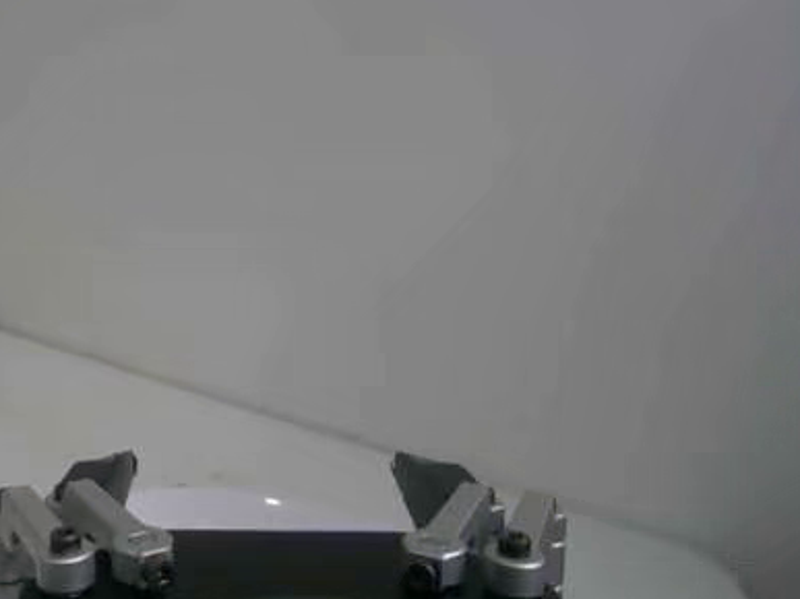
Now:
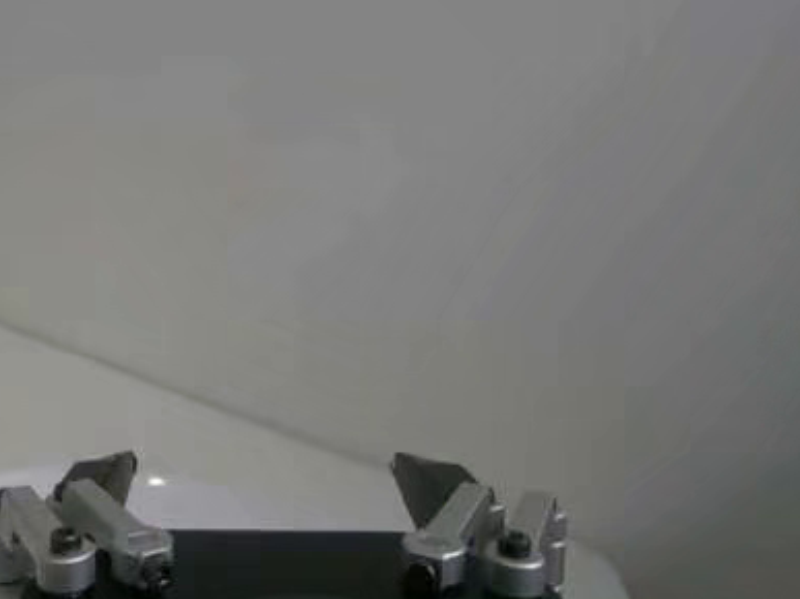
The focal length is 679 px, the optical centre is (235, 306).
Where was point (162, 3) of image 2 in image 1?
[219, 23]
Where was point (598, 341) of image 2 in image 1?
[695, 336]
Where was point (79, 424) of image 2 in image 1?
[160, 448]
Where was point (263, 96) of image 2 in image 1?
[326, 107]
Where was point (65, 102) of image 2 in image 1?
[126, 128]
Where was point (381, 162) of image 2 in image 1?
[452, 165]
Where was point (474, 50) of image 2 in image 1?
[543, 45]
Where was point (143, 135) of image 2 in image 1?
[206, 155]
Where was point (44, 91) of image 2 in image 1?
[105, 119]
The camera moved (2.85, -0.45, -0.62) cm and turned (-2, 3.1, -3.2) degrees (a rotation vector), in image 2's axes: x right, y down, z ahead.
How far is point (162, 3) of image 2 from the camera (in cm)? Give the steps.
Same point in image 1: (219, 23)
Lens distortion: small
With the camera's turn undone = (219, 23) rotated by (2, -3.1, 3.2) degrees = (198, -7)
Shift in x = 198 - 162 = 36 px
Pixels from centre = 198 - 235 = -37 px
Depth = (focal length × move right - pixels from centre × move ahead) / shift = (679 × 2.85 - (-37) × (-0.62)) / 36 = (1935.15 - 22.94) / 36 = 1912.21 / 36 = 53.1 cm
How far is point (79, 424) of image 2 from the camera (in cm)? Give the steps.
Same point in image 1: (160, 448)
Lens distortion: small
With the camera's turn undone = (160, 448) rotated by (2, -3.1, 3.2) degrees = (116, 419)
Shift in x = 116 - 79 = 37 px
Pixels from centre = 116 - 235 = -119 px
Depth = (focal length × move right - pixels from centre × move ahead) / shift = (679 × 2.85 - (-119) × (-0.62)) / 37 = (1935.15 - 73.78) / 37 = 1861.37 / 37 = 50.3 cm
